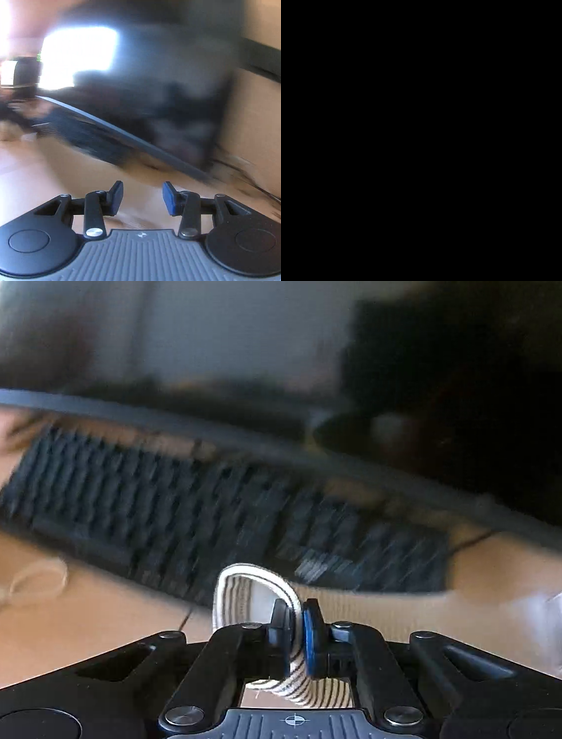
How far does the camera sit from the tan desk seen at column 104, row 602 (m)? 0.264
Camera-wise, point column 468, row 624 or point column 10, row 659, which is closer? point column 10, row 659
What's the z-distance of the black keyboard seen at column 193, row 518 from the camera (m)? 0.280
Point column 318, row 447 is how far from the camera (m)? 0.249
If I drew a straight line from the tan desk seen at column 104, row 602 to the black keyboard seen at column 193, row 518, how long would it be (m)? 0.099
